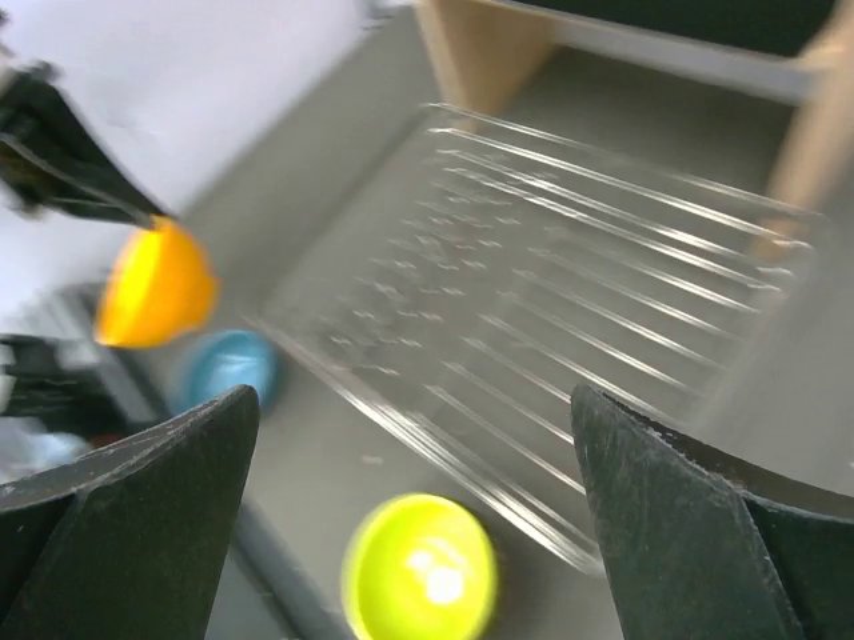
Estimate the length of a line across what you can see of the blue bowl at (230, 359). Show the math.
Real size ≈ 11.2 cm
Edge pixels: (183, 373), (276, 366)
Size in the image = √((276 − 183)² + (373 − 366)²) = 93 px
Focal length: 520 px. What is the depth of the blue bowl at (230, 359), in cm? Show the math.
Depth = focal length × real size ÷ size in the image = 520 × 11.2 ÷ 93 = 62.6 cm
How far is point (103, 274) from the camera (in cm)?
77.8
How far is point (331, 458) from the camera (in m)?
0.526
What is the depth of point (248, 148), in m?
0.816
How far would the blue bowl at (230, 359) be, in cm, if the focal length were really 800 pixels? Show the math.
Depth = focal length × real size ÷ size in the image = 800 × 11.2 ÷ 93 = 96.3 cm
